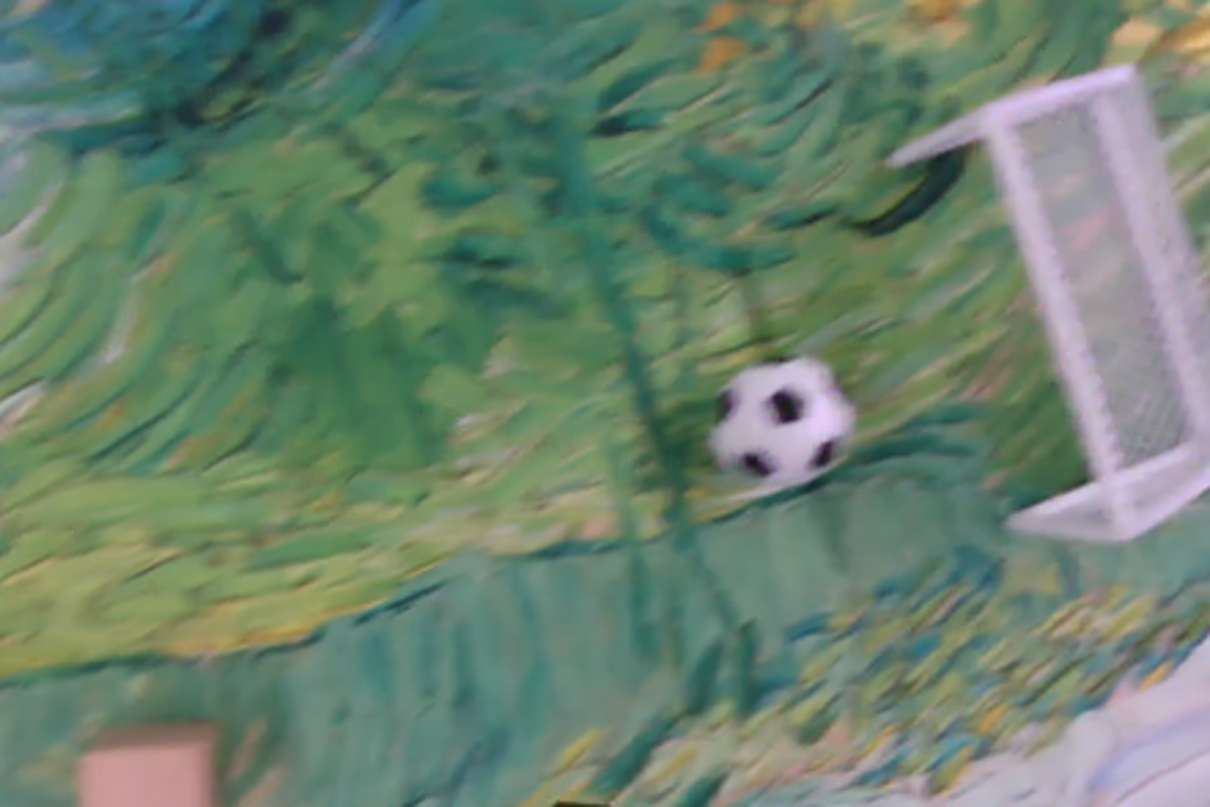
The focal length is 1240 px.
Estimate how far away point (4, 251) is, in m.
0.344
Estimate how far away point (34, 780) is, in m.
0.352
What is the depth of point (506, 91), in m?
0.350
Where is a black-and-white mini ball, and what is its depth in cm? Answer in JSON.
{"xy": [783, 426], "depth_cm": 32.6}
